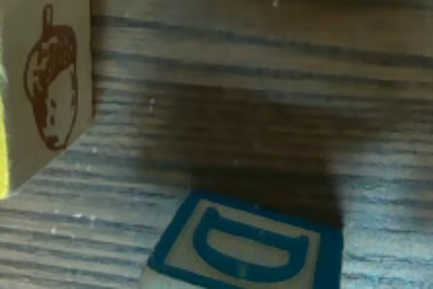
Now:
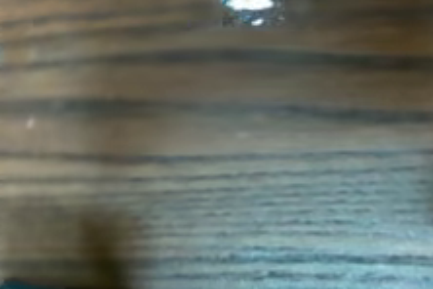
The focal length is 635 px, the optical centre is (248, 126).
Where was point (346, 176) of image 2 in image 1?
out of view
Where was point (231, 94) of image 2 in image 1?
out of view
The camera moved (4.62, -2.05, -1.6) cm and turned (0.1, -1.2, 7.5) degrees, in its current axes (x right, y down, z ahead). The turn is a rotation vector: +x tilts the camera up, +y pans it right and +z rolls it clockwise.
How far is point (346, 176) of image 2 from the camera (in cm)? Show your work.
Match in image 1: out of view, so can't triangulate
Depth by eye ≈ 11.6 cm
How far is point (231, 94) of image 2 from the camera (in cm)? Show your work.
Match in image 1: out of view, so can't triangulate
Depth by eye ≈ 11.4 cm
